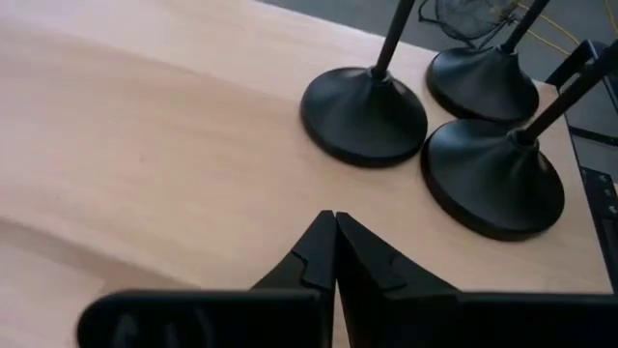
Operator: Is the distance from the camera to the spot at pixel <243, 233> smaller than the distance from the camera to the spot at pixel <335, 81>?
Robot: Yes
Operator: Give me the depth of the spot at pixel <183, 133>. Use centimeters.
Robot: 15.0cm
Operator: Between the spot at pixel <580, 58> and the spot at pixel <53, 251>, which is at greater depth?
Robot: The spot at pixel <580, 58>
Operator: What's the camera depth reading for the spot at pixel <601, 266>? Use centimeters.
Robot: 13.6cm
